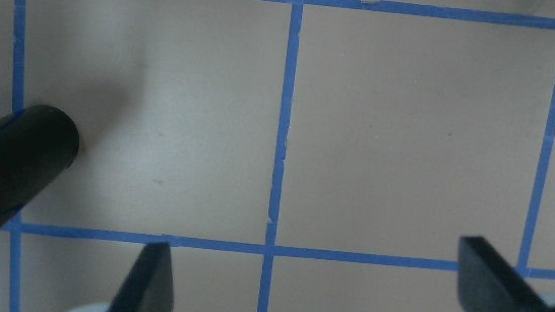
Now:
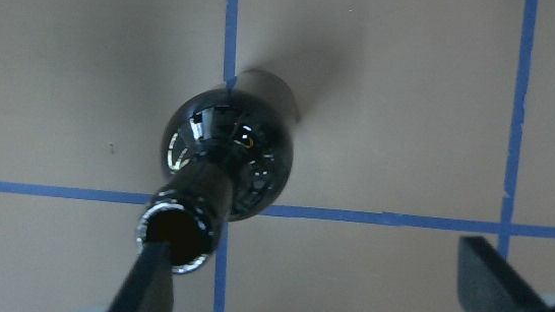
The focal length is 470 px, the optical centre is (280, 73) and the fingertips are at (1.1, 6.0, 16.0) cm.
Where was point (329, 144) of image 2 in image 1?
[113, 173]
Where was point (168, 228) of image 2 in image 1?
out of view
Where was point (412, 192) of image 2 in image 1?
[187, 217]
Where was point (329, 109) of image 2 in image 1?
[113, 141]
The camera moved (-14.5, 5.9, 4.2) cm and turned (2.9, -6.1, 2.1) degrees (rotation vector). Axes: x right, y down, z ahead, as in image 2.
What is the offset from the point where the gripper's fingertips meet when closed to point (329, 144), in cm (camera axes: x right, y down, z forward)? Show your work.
Match in image 1: (113, 173)
Lens distortion: small
Corrected for the turn = (113, 173) rotated by (-2.9, 6.1, -2.1) degrees = (170, 200)
Shift in x = 170 - 329 = -159 px
Pixels from centre = 170 - 280 = -110 px
Depth = (focal length * move right - pixels from centre * move ahead) / shift = (470 * (-14.5) - (-110) * 4.2) / (-159) = (-6815 - (-462)) / (-159) = -6353 / (-159) = 40.0 cm
Right of the camera = (x - centre x) * depth / focal length = (329 - 280) * 40.0 / 470 = 4.2 cm
Down from the camera = (y - centre y) * depth / focal length = (144 - 73) * 40.0 / 470 = 6.0 cm
Offset = (right, down, depth) - fingertips = (4.2, 6.0, 40.0) - (1.1, 6.0, 16.0) = (3.1, 0.0, 24.0) cm
Would closing now pinch that exact spot? no
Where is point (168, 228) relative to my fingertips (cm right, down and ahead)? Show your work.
Match in image 1: out of view, so can't triangulate
Depth by eye ~ 15.6 cm
Right of the camera = (x - centre x) * depth / focal length = (168 - 280) * 15.6 / 470 = -3.7 cm
Down from the camera = (y - centre y) * depth / focal length = (228 - 73) * 15.6 / 470 = 5.1 cm
Offset = (right, down, depth) - fingertips = (-3.7, 5.1, 15.6) - (1.1, 6.0, 16.0) = (-4.8, -0.9, -0.4) cm
Would closing now pinch that exact spot? maybe
